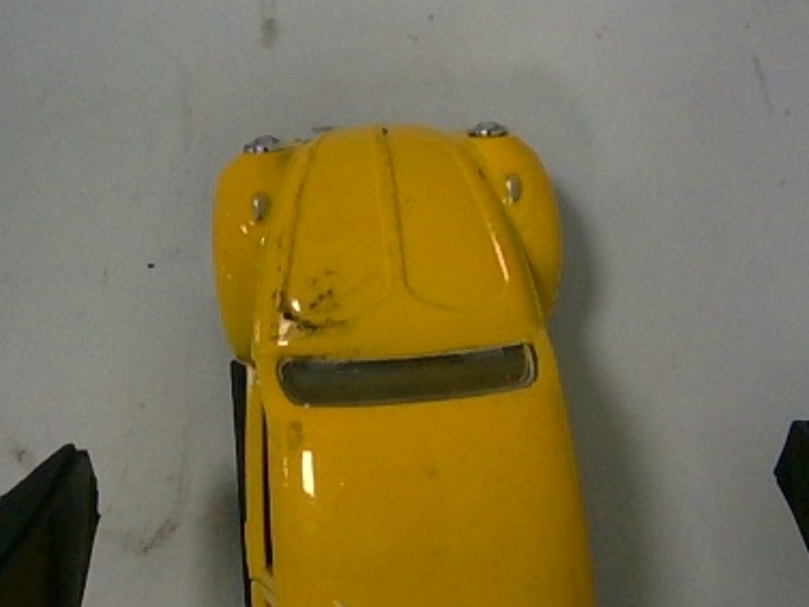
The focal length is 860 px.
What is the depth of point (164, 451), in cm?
13.4
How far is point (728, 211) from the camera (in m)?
0.145
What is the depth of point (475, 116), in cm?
14.9
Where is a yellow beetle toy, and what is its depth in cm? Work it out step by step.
Location: (408, 445)
Opposite edges: (238, 463), (572, 440)
Apparent size = sqrt((572 - 238)^2 + (463 - 440)^2) = 335 px
Physical size ≈ 4.0 cm
Depth = focal length * physical size / apparent size = 860 * 4.0 / 335 = 10.3 cm
